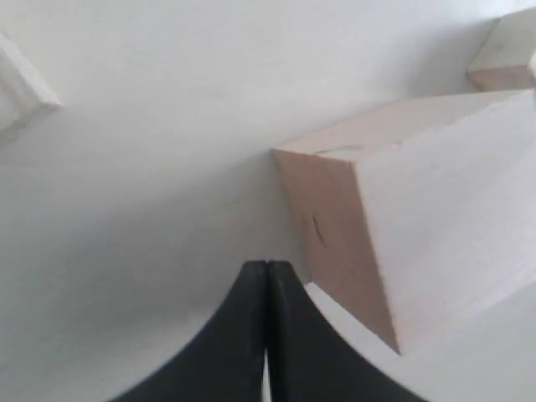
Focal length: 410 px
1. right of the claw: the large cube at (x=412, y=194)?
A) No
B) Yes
B
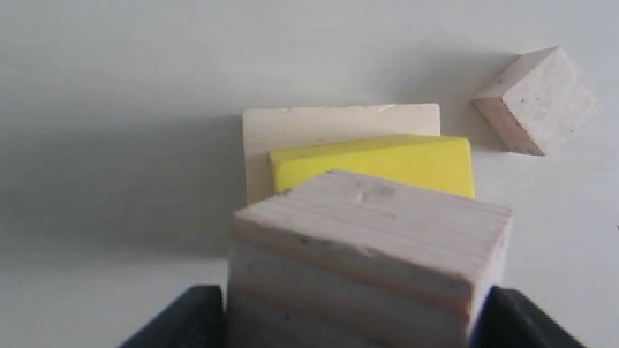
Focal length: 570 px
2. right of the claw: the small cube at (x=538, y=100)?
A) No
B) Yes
B
